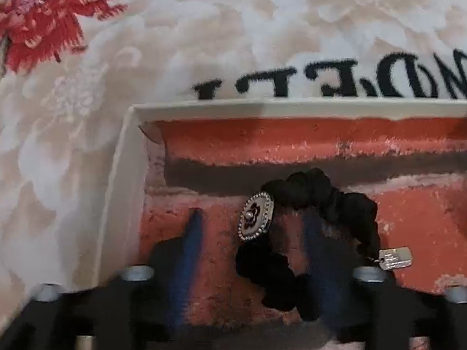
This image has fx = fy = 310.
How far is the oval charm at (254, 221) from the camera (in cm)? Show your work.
Physical size ≈ 2.1 cm
Opposite edges: (252, 239), (260, 191)
Size in the image = √((260 - 252)² + (239 - 191)²) = 49 px
Distance from the camera = focal length × physical size / size in the image = 310 × 2.1 / 49 = 13.3 cm
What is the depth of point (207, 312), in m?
0.12
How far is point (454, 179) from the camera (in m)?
0.15
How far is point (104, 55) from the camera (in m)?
0.21
